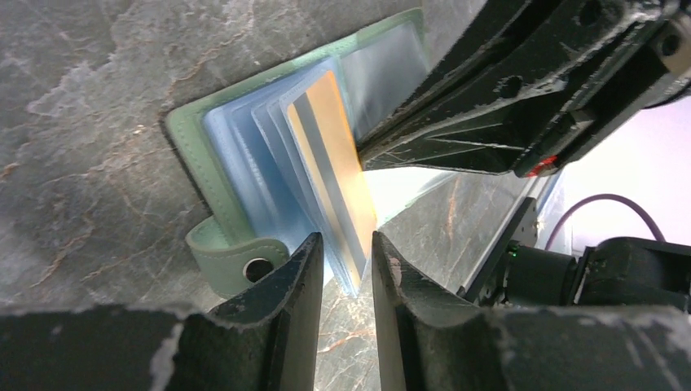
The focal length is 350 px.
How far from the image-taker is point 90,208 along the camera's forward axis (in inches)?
4.24

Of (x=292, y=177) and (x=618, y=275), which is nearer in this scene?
(x=292, y=177)

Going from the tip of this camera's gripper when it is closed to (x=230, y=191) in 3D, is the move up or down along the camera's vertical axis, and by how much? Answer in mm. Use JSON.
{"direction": "up", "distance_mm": 20}

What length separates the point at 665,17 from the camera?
4.17 inches

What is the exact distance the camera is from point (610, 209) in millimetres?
579

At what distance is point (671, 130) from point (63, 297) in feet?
2.132

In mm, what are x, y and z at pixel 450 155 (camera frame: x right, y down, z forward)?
(52, -22, 186)

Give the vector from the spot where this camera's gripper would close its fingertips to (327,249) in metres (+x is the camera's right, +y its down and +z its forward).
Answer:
(-0.009, 0.005, 0.009)

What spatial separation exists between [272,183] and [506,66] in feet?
0.337

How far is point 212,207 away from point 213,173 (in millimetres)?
13

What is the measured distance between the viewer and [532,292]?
1.099 ft

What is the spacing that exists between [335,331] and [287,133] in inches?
4.74

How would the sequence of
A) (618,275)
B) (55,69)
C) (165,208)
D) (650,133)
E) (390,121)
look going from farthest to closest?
1. (650,133)
2. (618,275)
3. (390,121)
4. (165,208)
5. (55,69)

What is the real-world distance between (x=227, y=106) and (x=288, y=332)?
93mm

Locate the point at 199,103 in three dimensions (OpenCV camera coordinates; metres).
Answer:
(-0.055, -0.034, 0.127)

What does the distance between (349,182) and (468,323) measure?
133 mm

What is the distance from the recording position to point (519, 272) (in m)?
0.346

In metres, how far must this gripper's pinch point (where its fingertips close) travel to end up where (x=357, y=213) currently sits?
0.026

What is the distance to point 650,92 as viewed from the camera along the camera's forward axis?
0.405 ft

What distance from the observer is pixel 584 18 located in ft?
0.366

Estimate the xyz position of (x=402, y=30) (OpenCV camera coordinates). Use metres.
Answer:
(0.031, -0.099, 0.209)

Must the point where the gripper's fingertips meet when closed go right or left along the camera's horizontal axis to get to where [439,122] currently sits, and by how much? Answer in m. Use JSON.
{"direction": "right", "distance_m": 0.041}

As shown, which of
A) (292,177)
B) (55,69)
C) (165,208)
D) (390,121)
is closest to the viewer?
(55,69)

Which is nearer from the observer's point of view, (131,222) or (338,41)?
(131,222)

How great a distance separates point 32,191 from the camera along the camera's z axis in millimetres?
97

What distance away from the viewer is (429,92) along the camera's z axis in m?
0.157
